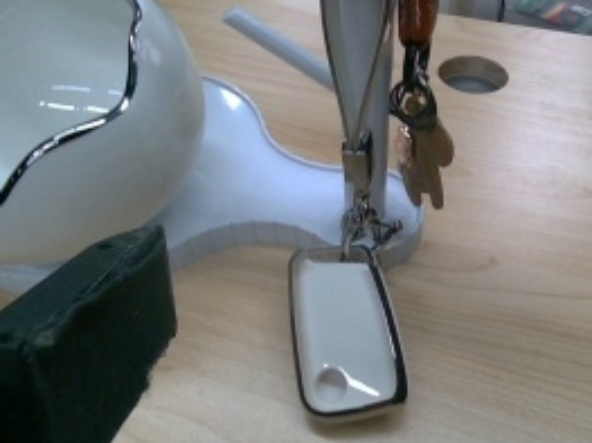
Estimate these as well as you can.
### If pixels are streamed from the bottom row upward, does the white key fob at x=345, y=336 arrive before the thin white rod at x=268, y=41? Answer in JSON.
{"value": "yes"}

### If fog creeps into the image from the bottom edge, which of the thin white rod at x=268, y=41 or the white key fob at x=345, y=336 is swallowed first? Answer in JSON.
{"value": "the white key fob"}

